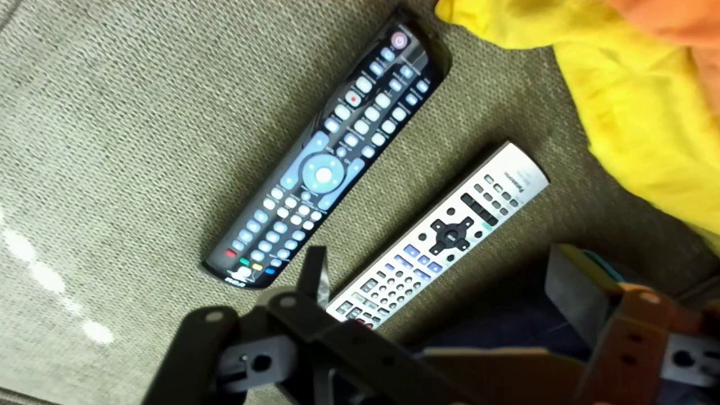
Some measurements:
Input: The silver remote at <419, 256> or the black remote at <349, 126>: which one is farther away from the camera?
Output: the silver remote
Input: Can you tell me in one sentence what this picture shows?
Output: A black remote and a silver remote lie side by side on a woven, grey-brown surface, with parts of a gripper in the foreground.
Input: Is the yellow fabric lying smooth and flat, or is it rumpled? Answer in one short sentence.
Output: It is rumpled.
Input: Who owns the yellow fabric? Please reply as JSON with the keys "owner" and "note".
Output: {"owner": null, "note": "The photo can't tell me who owns the yellow fabric."}
